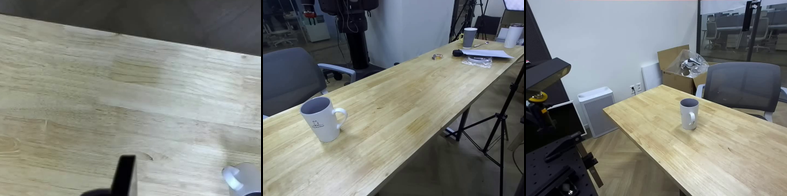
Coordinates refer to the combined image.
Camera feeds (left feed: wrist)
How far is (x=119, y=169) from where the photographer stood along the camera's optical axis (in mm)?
140

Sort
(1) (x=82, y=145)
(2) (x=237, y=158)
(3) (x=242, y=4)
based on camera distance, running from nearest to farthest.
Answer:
(2) (x=237, y=158) → (1) (x=82, y=145) → (3) (x=242, y=4)

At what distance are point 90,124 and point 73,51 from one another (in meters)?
0.144

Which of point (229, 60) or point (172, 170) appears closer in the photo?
point (229, 60)

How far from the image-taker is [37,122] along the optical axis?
2.358 ft

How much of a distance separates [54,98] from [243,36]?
2.763 ft

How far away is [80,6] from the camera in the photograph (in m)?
1.367

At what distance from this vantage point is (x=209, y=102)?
652 millimetres

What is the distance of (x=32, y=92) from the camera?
27.71 inches

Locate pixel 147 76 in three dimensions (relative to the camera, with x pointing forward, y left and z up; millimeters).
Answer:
(659, -34, 39)

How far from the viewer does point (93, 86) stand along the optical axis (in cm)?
68.0

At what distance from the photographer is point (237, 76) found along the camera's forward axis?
0.631m

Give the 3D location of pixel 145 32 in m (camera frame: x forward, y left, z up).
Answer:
(1.347, -0.060, 0.246)

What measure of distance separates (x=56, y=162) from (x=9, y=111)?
137 mm

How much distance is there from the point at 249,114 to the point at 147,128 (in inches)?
7.85

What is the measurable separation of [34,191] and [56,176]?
6.5 cm

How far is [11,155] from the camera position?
74.9 cm

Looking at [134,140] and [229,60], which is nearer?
[229,60]

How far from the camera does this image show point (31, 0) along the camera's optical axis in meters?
1.394

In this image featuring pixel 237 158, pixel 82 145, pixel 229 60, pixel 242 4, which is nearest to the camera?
pixel 229 60

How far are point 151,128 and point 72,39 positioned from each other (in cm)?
22.2

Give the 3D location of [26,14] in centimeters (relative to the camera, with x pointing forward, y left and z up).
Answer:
(141.1, 39.4, 31.6)

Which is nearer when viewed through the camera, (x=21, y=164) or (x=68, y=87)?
(x=68, y=87)
